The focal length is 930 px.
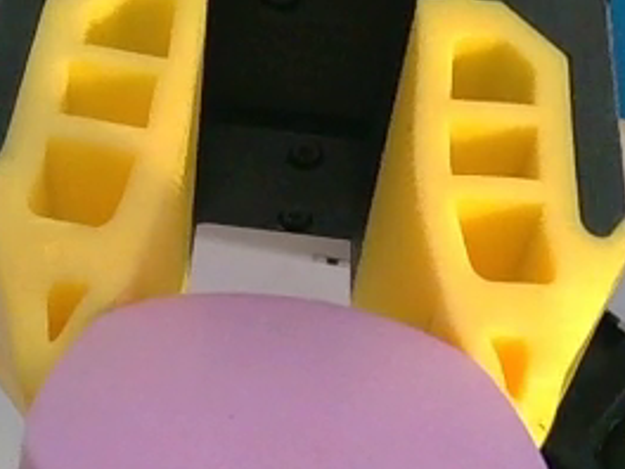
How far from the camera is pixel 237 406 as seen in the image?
0.247 ft

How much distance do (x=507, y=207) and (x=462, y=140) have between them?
0.035 feet

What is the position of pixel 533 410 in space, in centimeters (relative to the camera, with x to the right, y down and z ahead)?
(2.3, 1.9, 10.0)

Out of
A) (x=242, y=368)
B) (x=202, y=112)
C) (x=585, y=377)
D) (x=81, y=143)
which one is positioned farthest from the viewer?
(x=585, y=377)

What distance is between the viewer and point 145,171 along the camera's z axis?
103 mm

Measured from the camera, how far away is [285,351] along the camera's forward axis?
0.085m

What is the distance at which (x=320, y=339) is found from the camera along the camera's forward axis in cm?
8.7

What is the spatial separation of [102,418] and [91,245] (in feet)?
0.099

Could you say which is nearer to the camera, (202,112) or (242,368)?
(242,368)

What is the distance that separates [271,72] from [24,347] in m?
0.075

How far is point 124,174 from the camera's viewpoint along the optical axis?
0.105 meters

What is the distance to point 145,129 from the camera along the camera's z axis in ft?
0.347

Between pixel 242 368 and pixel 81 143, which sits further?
pixel 81 143

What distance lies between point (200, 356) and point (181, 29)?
0.156 ft

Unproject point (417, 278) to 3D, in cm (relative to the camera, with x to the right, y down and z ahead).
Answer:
(1.2, 0.5, 10.5)

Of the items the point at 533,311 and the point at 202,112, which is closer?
the point at 533,311

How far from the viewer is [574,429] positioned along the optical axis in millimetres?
399

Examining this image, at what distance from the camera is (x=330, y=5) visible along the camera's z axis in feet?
0.474

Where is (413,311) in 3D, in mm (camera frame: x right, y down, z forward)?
(11, 9, 106)

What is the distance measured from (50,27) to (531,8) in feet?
0.201

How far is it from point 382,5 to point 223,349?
0.079 m

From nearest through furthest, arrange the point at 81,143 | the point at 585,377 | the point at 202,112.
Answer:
the point at 81,143, the point at 202,112, the point at 585,377

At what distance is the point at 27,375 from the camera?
3.64 inches
